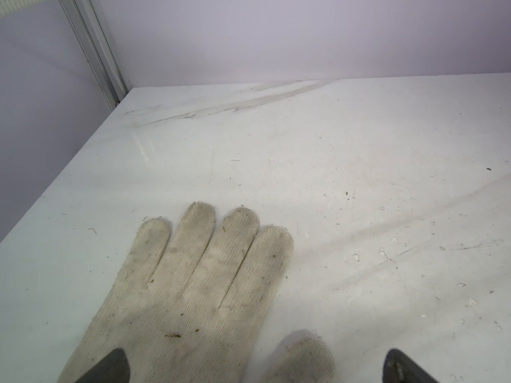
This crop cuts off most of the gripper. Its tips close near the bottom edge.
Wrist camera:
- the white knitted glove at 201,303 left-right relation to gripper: Left
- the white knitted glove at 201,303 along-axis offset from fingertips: 62 mm
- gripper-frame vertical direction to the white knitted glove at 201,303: Down
